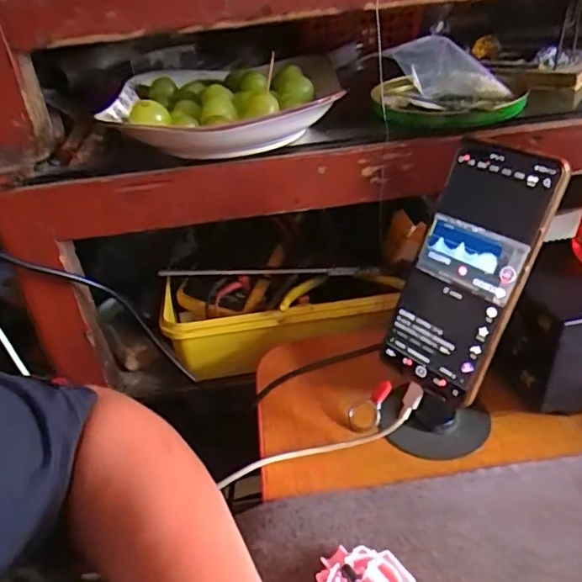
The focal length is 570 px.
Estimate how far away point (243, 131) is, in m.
0.469
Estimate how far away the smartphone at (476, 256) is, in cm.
37.4
